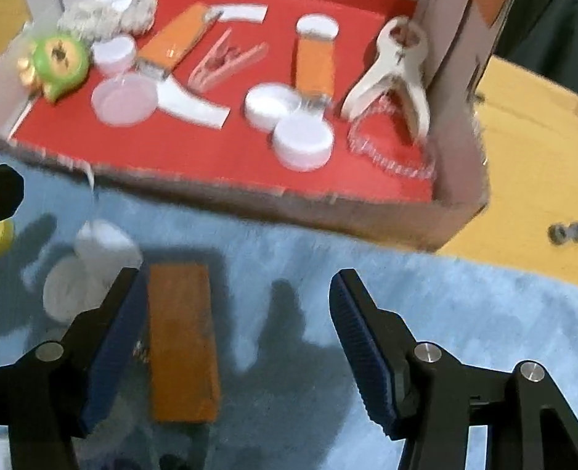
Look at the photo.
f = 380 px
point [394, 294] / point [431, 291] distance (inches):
0.8
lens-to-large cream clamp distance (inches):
7.7
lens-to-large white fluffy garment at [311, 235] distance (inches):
not in this picture
